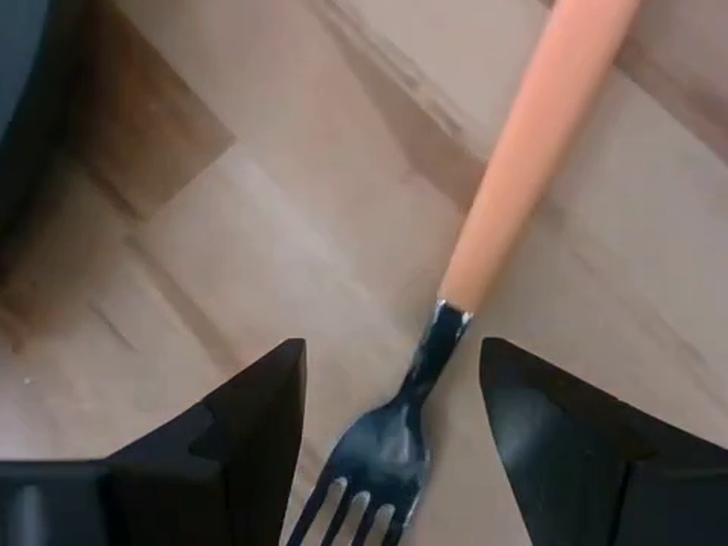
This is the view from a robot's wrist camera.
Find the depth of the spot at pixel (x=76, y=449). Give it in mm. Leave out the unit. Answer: 117
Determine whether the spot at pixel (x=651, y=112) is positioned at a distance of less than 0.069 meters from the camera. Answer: No.
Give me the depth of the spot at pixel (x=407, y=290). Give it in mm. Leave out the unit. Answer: 114
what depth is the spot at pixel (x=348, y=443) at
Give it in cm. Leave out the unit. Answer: 10.9
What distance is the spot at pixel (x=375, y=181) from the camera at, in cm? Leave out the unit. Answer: 11.8
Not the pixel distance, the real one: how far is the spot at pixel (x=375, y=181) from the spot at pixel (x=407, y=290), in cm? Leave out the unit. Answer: 2.7
